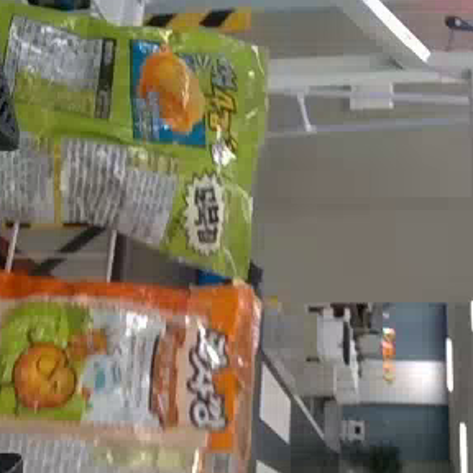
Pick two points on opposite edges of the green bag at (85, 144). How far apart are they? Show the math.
Physical size ≈ 13.0 cm
Opposite edges: (75, 221), (103, 21)
Size in the image = √((103 − 75)² + (221 − 21)²) = 202 px
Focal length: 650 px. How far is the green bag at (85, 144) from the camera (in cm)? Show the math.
Distance from the camera = focal length × physical size / size in the image = 650 × 13.0 / 202 = 41.8 cm
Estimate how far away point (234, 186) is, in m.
0.446
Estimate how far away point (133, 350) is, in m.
0.363
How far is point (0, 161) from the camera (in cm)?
38.4
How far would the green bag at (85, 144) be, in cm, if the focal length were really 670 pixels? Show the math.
Distance from the camera = focal length × physical size / size in the image = 670 × 13.0 / 202 = 43.1 cm
